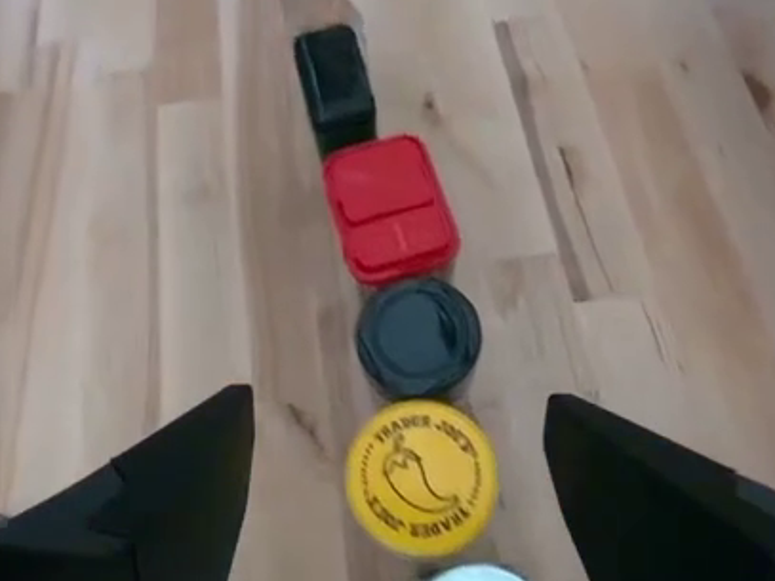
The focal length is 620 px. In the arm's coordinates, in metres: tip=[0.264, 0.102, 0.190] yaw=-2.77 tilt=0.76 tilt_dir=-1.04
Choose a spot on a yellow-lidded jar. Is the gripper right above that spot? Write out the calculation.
Yellow-lidded jar: at (421, 458)
Where the gripper would land: (422, 479)
Offset right in the image ≈ 0.000 m
Offset up in the image ≈ 0.006 m
Image right, in the arm's axes = (cos(yaw), sin(yaw)) = (cos(-2.77), sin(-2.77)) = (-0.932, -0.363)
Image up, in the arm's axes = (-sin(yaw), cos(yaw)) = (0.363, -0.932)
Move = offset right · image right + offset up · image up = 0.000 · (-0.932, -0.363) + 0.006 · (0.363, -0.932) = (0.002, -0.006) m
New position = tip + move = (0.264, 0.102) + (0.002, -0.006) = (0.266, 0.096) m
Length of the move = √(0.002² + (-0.006)²) = 0.006 m
Lined up (within 0.02 m)? 0.006 < 0.02, so yes
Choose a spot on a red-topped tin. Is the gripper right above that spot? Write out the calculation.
Red-topped tin: at (391, 212)
Where the gripper would land: (422, 479)
Offset right in the image ≈ -0.009 m
Offset up in the image ≈ 0.112 m
Image right, in the arm's axes = (cos(yaw), sin(yaw)) = (cos(-2.77), sin(-2.77)) = (-0.932, -0.363)
Image up, in the arm's axes = (-sin(yaw), cos(yaw)) = (0.363, -0.932)
Move = offset right · image right + offset up · image up = -0.009 · (-0.932, -0.363) + 0.112 · (0.363, -0.932) = (0.049, -0.101) m
New position = tip + move = (0.264, 0.102) + (0.049, -0.101) = (0.313, 0.001) m
Length of the move = √(0.049² + (-0.101)²) = 0.112 m
Lined up (within 0.02 m)? 0.112 ≥ 0.02, so no
